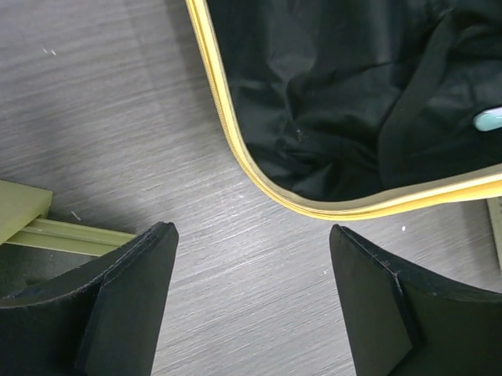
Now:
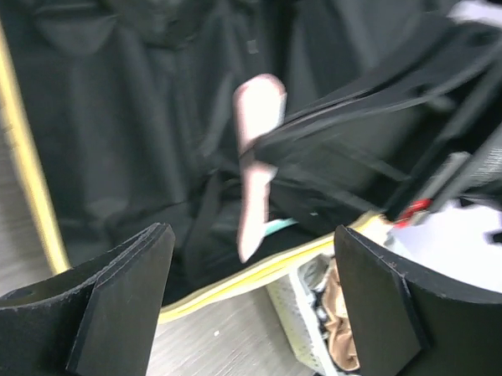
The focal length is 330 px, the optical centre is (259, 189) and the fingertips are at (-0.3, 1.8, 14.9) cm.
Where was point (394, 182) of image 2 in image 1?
out of view
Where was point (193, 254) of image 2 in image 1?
[391, 138]
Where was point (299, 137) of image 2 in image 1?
out of view
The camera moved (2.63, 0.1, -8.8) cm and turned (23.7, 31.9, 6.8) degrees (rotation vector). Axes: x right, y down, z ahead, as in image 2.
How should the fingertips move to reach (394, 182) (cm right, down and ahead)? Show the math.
Match in image 1: out of view, so can't triangulate
Estimated depth ≈ 16.8 cm
Right of the camera = (x - centre x) * depth / focal length = (394 - 259) * 16.8 / 330 = 6.9 cm
Down from the camera = (y - centre y) * depth / focal length = (182 - 189) * 16.8 / 330 = -0.4 cm
From the fingertips = (right, down, depth) - fingertips = (6.9, -0.4, 16.8) - (-0.3, 1.8, 14.9) = (7.2, -2.2, 1.9) cm
Between the fingers? no
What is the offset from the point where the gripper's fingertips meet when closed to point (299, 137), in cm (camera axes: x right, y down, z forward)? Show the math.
Match in image 1: out of view, so can't triangulate
Estimated depth ≈ 14.7 cm
Right of the camera = (x - centre x) * depth / focal length = (299 - 259) * 14.7 / 330 = 1.8 cm
Down from the camera = (y - centre y) * depth / focal length = (137 - 189) * 14.7 / 330 = -2.3 cm
From the fingertips = (right, down, depth) - fingertips = (1.8, -2.3, 14.7) - (-0.3, 1.8, 14.9) = (2.1, -4.1, -0.2) cm
Between the fingers? no
